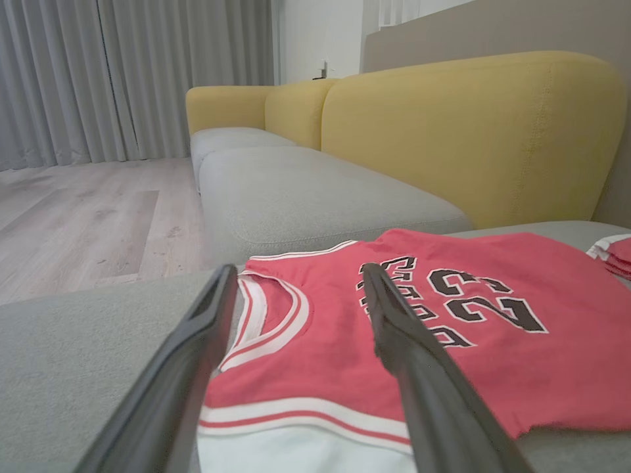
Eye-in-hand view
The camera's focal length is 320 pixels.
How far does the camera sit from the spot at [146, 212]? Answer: 1.705 m
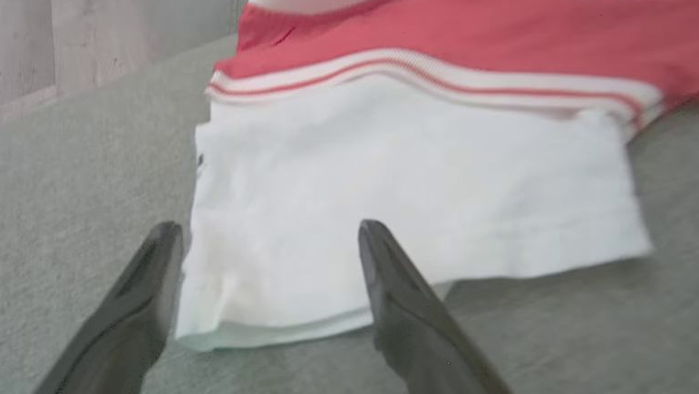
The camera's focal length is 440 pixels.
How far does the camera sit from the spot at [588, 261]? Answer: 0.117 m
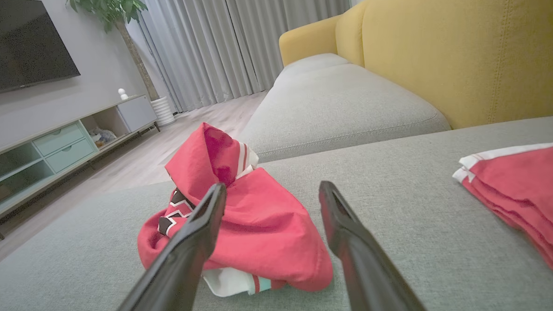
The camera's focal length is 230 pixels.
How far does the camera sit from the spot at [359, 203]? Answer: 0.245 m
